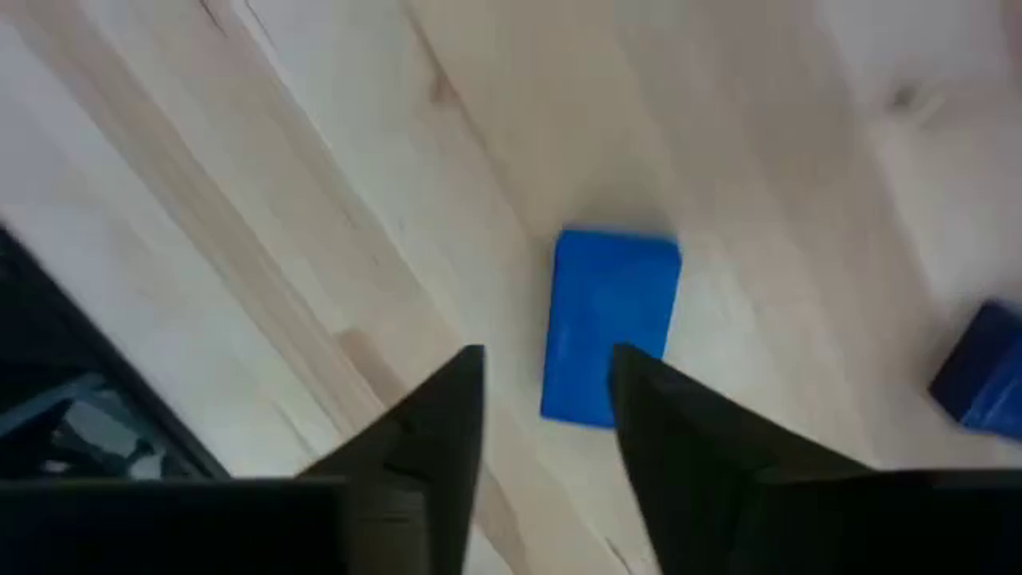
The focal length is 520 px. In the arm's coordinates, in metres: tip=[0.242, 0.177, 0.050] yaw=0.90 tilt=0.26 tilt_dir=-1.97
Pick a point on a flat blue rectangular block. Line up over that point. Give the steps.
Flat blue rectangular block: pixel (609, 326)
Where the gripper would land: (585, 278)
Gap right in the picture: about 0.008 m
Gap up in the picture: about -0.015 m
Picture right, in the arm's axes = (cos(yaw), sin(yaw)) = (cos(0.90), sin(0.90)) = (0.622, 0.783)
Picture up, in the arm's axes = (-sin(yaw), cos(yaw)) = (-0.783, 0.622)
Move = gap right * picture right + gap up * picture up = 0.008 * (0.622, 0.783) + (-0.015) * (-0.783, 0.622) = (0.017, -0.003) m
Goal = tip + move = (0.242, 0.177) + (0.017, -0.003) = (0.259, 0.174) m
Length of the move = sqrt(0.017^2 + (-0.003)^2) = 0.017 m
Lined up before the move (within 0.02 m)? 0.017 < 0.02, so yes
